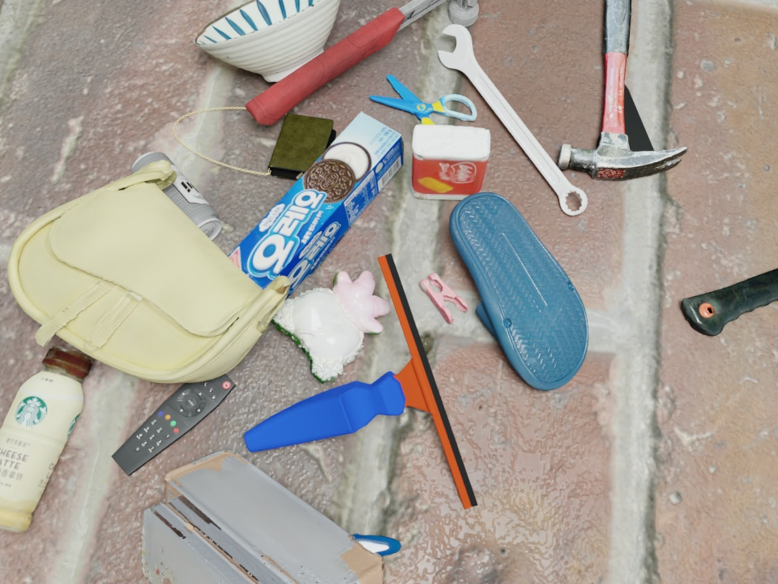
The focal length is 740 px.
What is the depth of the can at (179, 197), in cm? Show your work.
Edges: (139, 156), (221, 226)
Actual size ≈ 11.3 cm
Size in pixels = √((221 - 139)² + (226 - 156)²) = 108 px
Depth = focal length · actual size / size in pixels = 740 · 11.3 / 108 = 77.4 cm
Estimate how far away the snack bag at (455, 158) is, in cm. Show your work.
Edges: (411, 159), (488, 159)
Actual size ≈ 8.0 cm
Size in pixels = 488 - 411 = 77 px
Depth = focal length · actual size / size in pixels = 740 · 8.0 / 77 = 76.9 cm
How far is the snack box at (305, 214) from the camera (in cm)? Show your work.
Edges: (392, 129), (254, 282)
Actual size ≈ 21.3 cm
Size in pixels = √((392 - 254)² + (282 - 129)²) = 206 px
Depth = focal length · actual size / size in pixels = 740 · 21.3 / 206 = 76.5 cm
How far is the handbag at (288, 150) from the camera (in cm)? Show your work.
Edges: (172, 124), (327, 146)
Actual size ≈ 17.4 cm
Size in pixels = √((327 - 172)² + (146 - 124)²) = 157 px
Depth = focal length · actual size / size in pixels = 740 · 17.4 / 157 = 82.0 cm
